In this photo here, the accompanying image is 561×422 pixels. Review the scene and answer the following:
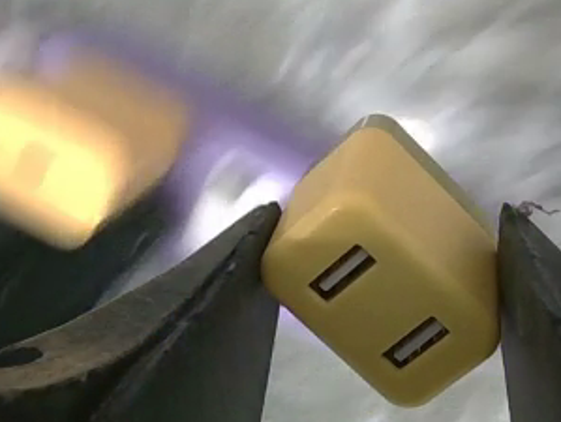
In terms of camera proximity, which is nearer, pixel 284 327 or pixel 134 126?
pixel 134 126

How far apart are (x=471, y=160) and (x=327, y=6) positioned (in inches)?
2.72

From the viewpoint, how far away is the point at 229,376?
0.114 metres

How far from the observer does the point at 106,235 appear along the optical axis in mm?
225

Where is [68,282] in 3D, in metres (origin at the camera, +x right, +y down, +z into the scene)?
(-0.058, 0.019, 0.224)

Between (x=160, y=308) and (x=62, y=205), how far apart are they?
0.357 feet

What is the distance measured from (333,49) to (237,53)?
3.3 cm

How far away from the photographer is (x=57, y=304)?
224 millimetres

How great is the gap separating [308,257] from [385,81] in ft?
0.412

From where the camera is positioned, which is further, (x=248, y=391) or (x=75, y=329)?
(x=248, y=391)

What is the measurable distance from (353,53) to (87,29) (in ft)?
0.308

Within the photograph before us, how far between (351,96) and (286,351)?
4.07 inches

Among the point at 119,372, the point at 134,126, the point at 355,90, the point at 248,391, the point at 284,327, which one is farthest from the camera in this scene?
the point at 284,327

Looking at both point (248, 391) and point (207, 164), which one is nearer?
point (248, 391)

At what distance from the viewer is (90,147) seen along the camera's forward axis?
192 mm

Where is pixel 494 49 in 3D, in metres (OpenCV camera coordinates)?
(0.067, -0.051, 0.222)

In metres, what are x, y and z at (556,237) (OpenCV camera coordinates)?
(0.092, 0.009, 0.239)

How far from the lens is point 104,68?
222mm

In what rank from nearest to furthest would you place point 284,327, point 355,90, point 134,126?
1. point 134,126
2. point 355,90
3. point 284,327

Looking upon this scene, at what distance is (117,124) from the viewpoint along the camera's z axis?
201 millimetres

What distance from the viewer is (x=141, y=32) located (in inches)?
10.15

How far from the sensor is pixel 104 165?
193 mm

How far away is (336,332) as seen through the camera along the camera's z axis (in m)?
0.132
